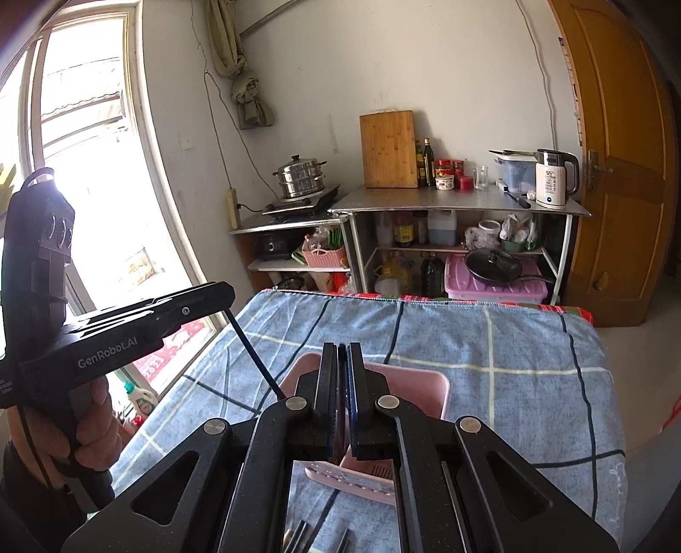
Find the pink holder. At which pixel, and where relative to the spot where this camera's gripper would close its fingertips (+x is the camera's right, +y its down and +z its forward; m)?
[430, 385], offset (0.080, 0.052, 0.082)

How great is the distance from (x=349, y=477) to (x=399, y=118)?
148.3cm

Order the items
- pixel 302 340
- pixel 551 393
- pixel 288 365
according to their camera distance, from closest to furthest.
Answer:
pixel 551 393, pixel 288 365, pixel 302 340

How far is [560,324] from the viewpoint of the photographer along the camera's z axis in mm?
344

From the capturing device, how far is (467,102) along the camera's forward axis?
100.5 centimetres

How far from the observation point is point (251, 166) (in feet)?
4.908

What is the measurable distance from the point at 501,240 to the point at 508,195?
11.02 inches

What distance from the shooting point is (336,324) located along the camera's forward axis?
51.0 centimetres

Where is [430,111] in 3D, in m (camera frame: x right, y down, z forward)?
(0.493, -0.939, 1.118)

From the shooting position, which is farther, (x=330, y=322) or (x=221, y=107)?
(x=221, y=107)

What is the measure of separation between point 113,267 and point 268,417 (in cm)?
415.4

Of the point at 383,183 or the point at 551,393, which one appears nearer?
the point at 551,393

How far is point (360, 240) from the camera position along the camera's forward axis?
49.73 inches

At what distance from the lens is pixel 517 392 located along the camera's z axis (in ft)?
0.941

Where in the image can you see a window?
[85, 169]

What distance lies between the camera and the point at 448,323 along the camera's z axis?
43.3cm

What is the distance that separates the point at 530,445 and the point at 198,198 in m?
1.550

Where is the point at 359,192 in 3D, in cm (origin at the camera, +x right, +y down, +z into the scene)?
(11.7, -51.5, 138.1)

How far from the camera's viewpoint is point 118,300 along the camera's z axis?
276.7cm
